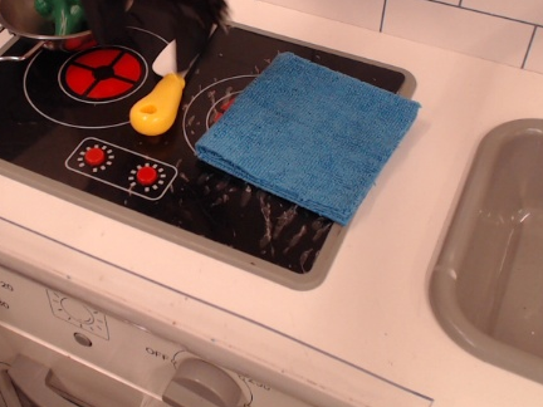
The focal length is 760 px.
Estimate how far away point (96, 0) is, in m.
0.447
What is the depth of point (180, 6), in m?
0.421
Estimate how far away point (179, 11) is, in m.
0.418
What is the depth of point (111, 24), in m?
0.473
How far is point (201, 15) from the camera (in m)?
0.420
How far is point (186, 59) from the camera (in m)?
0.439
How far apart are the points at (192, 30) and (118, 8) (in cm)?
7.5
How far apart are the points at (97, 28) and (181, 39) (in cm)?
6.1
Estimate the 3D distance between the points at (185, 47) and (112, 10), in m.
0.065
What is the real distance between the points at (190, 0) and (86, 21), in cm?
7.6
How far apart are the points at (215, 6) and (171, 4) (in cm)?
2.7
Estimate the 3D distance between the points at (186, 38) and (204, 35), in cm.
2.7
